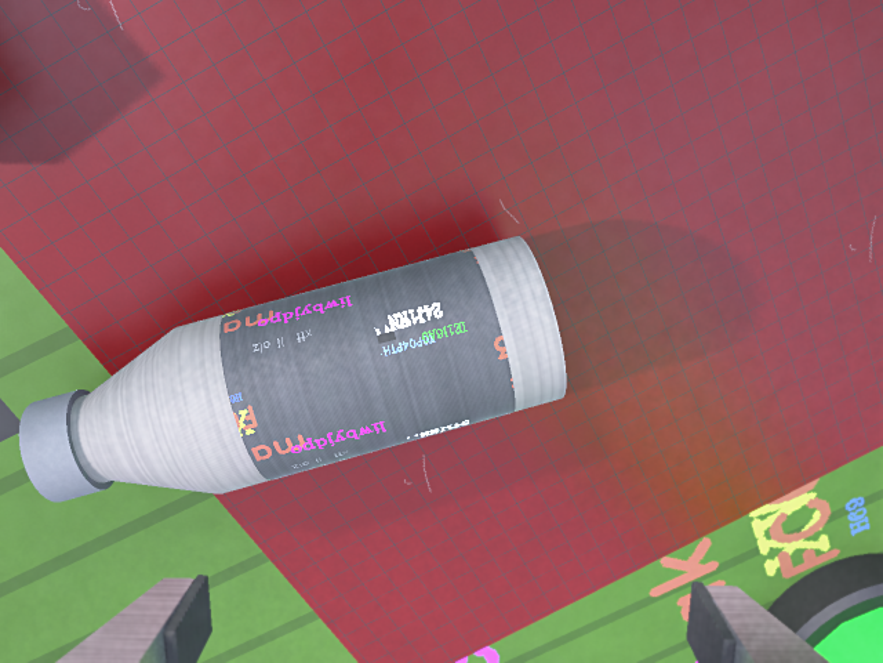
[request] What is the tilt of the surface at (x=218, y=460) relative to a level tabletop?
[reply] 8 degrees
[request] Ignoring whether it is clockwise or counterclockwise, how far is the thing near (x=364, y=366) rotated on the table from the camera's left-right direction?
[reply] 13 degrees
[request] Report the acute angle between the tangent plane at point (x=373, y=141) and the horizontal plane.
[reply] 0 degrees
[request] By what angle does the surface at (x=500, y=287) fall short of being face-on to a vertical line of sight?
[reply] 51 degrees
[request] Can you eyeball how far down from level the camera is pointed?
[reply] 64 degrees
